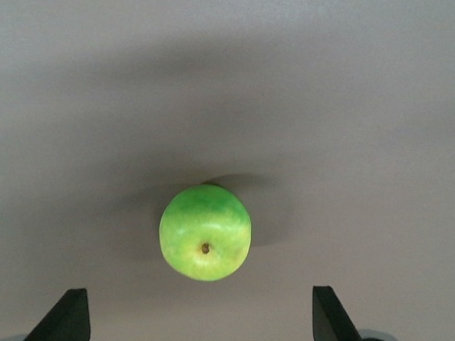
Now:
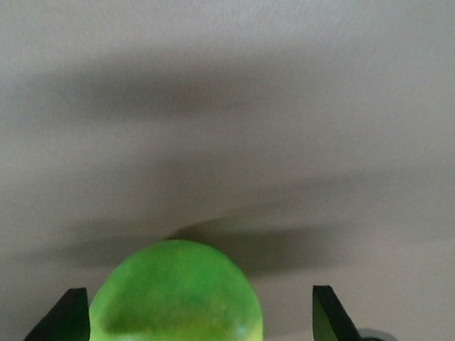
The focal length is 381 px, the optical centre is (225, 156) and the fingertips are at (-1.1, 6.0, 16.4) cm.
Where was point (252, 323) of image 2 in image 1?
[246, 224]
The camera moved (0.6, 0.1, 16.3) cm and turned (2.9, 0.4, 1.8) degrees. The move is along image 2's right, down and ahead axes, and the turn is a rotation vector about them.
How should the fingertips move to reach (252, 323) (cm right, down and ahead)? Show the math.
Match in image 1: (246, 224)
Lens distortion: small
With the camera's turn undone = (246, 224) rotated by (-2.9, -0.4, -1.8) degrees = (246, 243)
Shift in y = 243 - 323 = -80 px
Pixels from centre = 243 - 156 = 87 px
Depth = (focal length * move down - pixels from centre * move ahead) / shift = (381 * 0.1 - 87 * 16.3) / (-80) = (38.1 - 1418.1) / (-80) = -1380 / (-80) = 17.2 cm
Right of the camera = (x - centre x) * depth / focal length = (252 - 225) * 17.2 / 381 = 1.2 cm
Down from the camera = (y - centre y) * depth / focal length = (323 - 156) * 17.2 / 381 = 7.5 cm
From the fingertips = (right, down, depth) - fingertips = (1.2, 7.5, 17.2) - (-1.1, 6.0, 16.4) = (2.3, 1.5, 0.8) cm
Between the fingers? maybe
